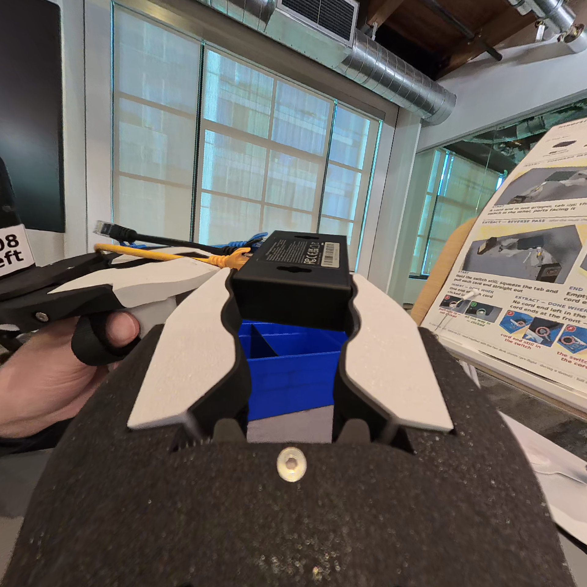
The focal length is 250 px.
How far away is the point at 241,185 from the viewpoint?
2795 millimetres

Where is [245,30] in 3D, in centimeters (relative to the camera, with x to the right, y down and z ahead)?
(-45.8, -253.6, 237.1)

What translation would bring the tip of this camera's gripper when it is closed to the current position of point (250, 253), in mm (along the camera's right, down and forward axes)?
(-27, -16, 17)

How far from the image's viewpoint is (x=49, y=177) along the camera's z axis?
115.8cm

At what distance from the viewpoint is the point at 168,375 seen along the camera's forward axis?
7.0 cm

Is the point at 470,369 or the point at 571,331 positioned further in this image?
the point at 470,369

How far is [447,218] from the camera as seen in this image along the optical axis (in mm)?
4259

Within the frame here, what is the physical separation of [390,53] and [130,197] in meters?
2.841

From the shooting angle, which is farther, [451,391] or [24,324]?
[24,324]

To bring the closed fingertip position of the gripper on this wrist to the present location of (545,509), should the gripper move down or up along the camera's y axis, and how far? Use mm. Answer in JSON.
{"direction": "down", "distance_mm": 51}

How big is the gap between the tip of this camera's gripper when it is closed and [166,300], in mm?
76

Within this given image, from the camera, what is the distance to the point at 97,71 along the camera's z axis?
2.073 metres

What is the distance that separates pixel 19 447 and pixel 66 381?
118 mm

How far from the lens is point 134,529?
0.040m

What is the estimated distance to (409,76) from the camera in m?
2.447

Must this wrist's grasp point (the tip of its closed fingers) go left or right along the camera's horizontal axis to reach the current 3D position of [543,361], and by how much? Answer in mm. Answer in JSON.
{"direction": "right", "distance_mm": 284}

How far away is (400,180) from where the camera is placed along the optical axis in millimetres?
3240

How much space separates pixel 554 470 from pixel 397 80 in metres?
3.222

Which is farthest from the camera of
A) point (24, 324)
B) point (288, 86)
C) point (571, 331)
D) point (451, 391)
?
point (288, 86)

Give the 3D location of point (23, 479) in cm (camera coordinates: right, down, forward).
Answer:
(-25.6, 17.6, 23.3)

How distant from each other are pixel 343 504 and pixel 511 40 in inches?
152.56

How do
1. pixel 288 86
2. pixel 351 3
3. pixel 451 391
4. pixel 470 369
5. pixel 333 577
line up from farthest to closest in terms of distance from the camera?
pixel 288 86 → pixel 351 3 → pixel 470 369 → pixel 451 391 → pixel 333 577

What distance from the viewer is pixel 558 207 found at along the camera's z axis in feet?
1.091

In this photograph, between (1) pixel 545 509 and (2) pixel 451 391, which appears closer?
(1) pixel 545 509

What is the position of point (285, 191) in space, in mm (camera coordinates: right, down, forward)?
(-99, -1250, 3020)

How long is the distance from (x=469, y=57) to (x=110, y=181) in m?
3.877

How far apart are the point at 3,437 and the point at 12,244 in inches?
5.36
